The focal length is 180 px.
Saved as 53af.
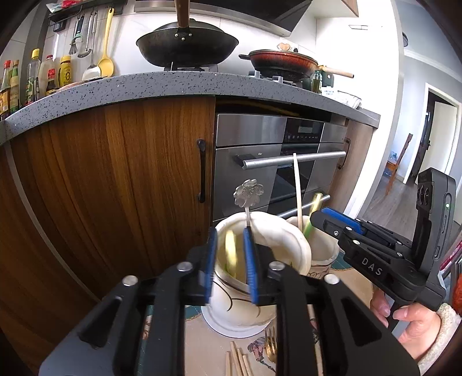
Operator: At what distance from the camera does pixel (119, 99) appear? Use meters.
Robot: 0.21
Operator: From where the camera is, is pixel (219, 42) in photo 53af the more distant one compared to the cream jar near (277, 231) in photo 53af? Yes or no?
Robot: yes
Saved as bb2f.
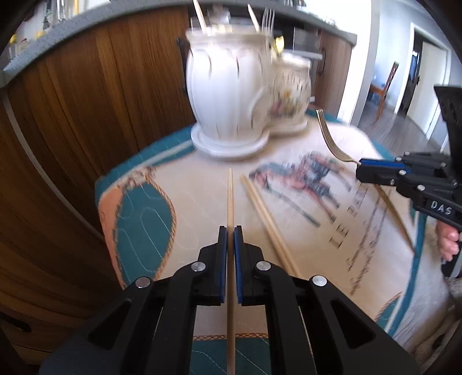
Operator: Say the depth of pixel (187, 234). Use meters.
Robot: 0.15
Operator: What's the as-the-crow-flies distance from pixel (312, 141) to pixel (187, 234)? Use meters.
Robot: 0.22
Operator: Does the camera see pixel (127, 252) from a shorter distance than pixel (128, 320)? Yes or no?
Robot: no
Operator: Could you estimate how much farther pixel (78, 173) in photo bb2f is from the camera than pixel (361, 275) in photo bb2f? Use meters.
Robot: 0.22
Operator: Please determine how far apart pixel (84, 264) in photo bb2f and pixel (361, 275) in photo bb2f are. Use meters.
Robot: 0.53
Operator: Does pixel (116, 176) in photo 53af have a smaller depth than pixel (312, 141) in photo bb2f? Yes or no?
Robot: no
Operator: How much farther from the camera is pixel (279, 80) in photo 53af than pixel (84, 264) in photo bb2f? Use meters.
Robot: 0.20
